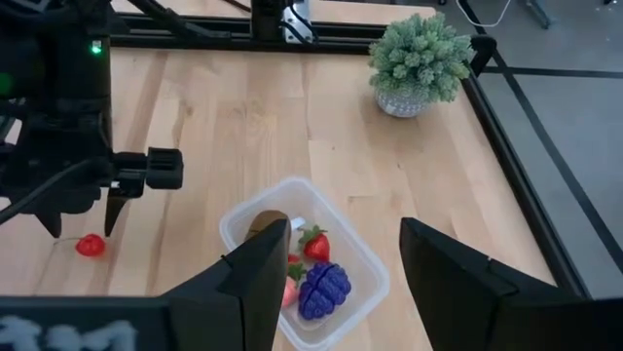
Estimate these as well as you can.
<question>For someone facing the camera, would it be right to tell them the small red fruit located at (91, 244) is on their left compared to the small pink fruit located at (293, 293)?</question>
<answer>No.</answer>
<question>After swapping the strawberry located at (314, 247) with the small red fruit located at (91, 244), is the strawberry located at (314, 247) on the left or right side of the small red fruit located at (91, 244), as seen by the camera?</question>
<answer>Left.</answer>
